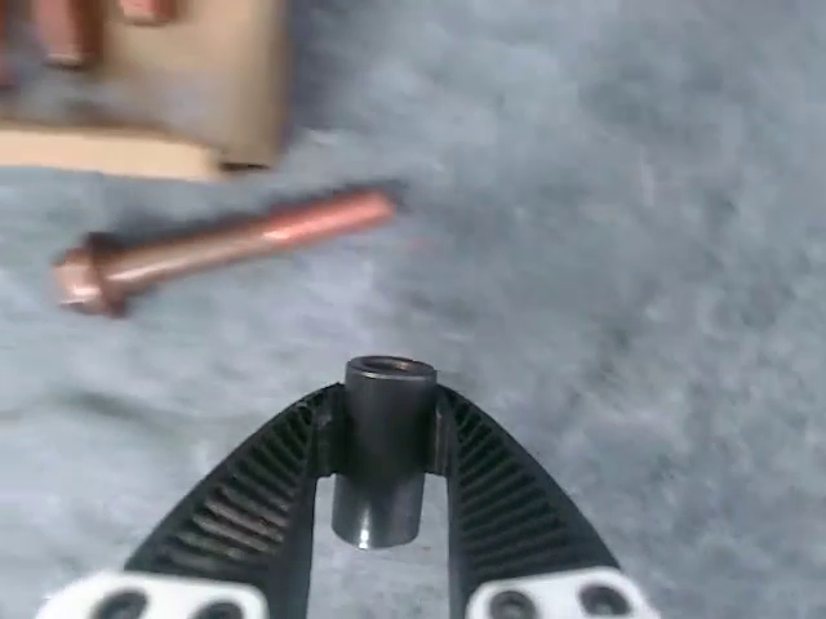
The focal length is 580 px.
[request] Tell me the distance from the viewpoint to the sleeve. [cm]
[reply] The camera depth at the sleeve is 11.6 cm.
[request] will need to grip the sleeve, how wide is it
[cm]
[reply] The breadth of the sleeve is about 1.8 cm.
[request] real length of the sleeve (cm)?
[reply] Lengthwise, the sleeve comes in at around 3.9 cm.
